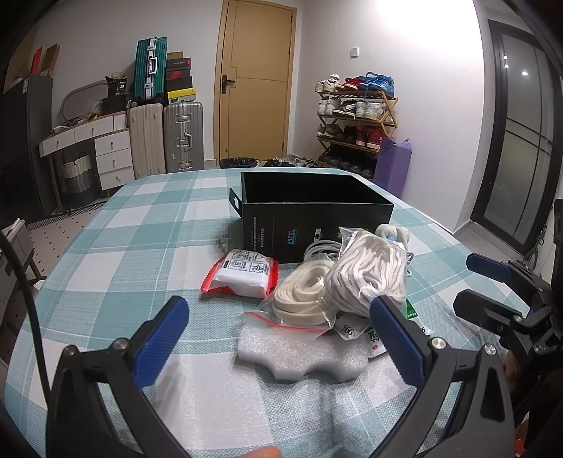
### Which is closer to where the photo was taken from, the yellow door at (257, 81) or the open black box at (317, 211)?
The open black box

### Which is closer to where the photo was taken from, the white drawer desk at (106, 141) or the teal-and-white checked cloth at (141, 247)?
The teal-and-white checked cloth

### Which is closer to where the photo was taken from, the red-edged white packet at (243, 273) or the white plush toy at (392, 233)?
The red-edged white packet

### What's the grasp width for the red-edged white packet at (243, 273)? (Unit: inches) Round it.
3 in

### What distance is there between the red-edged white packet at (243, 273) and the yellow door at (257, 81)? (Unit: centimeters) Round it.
257 cm

